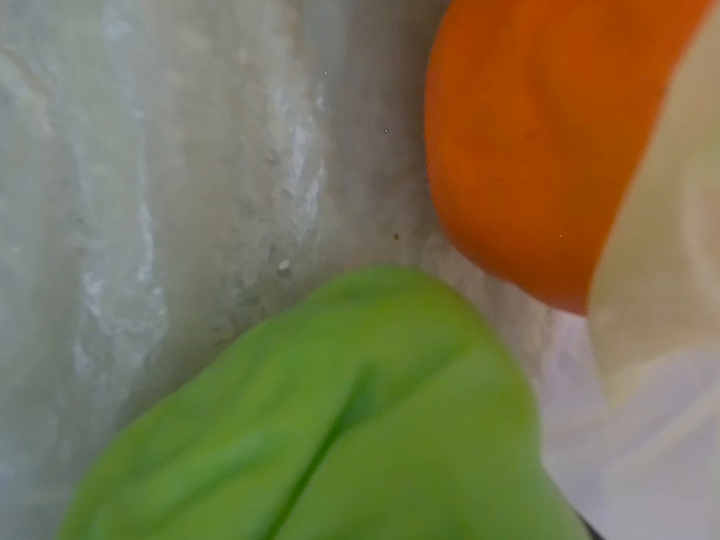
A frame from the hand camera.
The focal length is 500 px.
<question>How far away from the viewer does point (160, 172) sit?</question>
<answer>Approx. 8.8 centimetres.</answer>
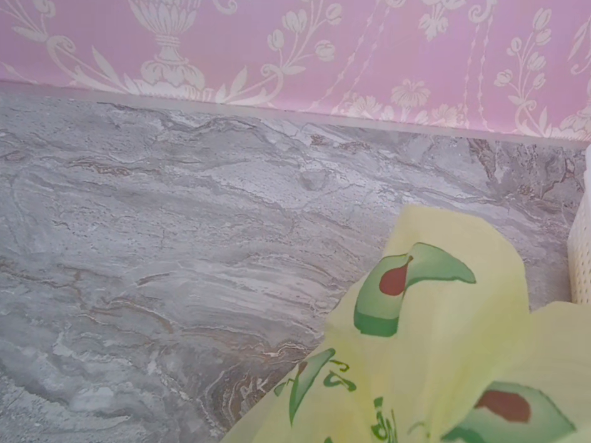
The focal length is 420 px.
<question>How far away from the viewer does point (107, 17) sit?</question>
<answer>Approx. 48.7 centimetres.</answer>
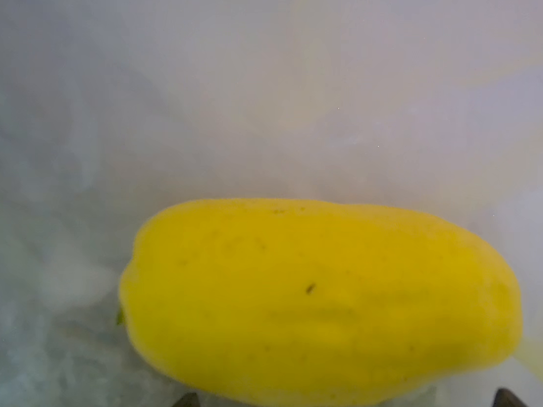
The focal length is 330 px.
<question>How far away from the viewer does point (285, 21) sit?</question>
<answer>Approx. 14.7 centimetres.</answer>
